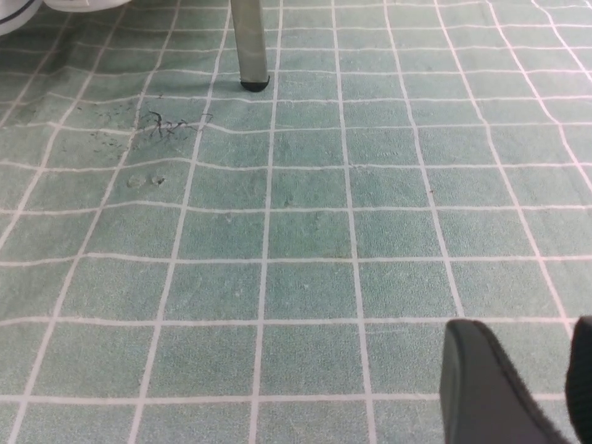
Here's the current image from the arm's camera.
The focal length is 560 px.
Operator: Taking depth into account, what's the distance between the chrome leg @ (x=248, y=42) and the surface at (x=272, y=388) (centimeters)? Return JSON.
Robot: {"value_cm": 28.0}
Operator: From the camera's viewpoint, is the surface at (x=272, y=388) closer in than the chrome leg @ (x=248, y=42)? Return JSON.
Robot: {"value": true}
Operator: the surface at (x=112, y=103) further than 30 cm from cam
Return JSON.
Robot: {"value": true}
